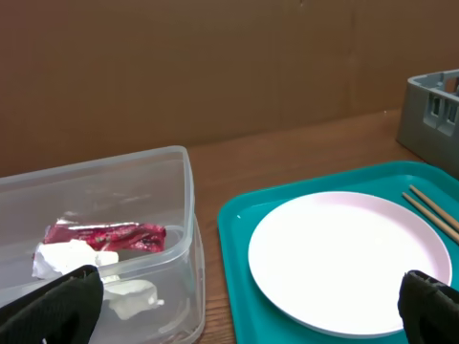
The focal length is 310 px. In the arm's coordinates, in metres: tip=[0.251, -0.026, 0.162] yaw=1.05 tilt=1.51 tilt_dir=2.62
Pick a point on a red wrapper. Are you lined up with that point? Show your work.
Red wrapper: at (104, 235)
Where the gripper would land, going straight down: below the picture
Gap right in the picture: about -0.168 m
Gap up in the picture: about 0.182 m
Picture right, in the arm's axes = (cos(yaw), sin(yaw)) = (cos(1.05), sin(1.05)) = (0.498, 0.867)
Picture up, in the arm's axes = (-sin(yaw), cos(yaw)) = (-0.867, 0.498)
Move = gap right * picture right + gap up * picture up = -0.168 * (0.498, 0.867) + 0.182 * (-0.867, 0.498) = (-0.241, -0.055) m
Goal = tip + move = (0.251, -0.026) + (-0.241, -0.055) = (0.010, -0.081) m
Length of the move = sqrt((-0.241)^2 + (-0.055)^2) = 0.247 m
Lined up (within 0.02 m)? 0.247 >= 0.02, so no
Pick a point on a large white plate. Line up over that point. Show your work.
Large white plate: at (347, 263)
Where the gripper would land, going straight down: below the picture
Gap right in the picture: about 0.078 m
Gap up in the picture: about 0.158 m
Picture right, in the arm's axes = (cos(yaw), sin(yaw)) = (cos(1.05), sin(1.05)) = (0.498, 0.867)
Picture up, in the arm's axes = (-sin(yaw), cos(yaw)) = (-0.867, 0.498)
Move = gap right * picture right + gap up * picture up = 0.078 * (0.498, 0.867) + 0.158 * (-0.867, 0.498) = (-0.098, 0.146) m
Goal = tip + move = (0.251, -0.026) + (-0.098, 0.146) = (0.153, 0.120) m
Length of the move = sqrt((-0.098)^2 + 0.146^2) = 0.176 m
Lined up to begin with (within 0.02 m)? 0.176 >= 0.02, so no
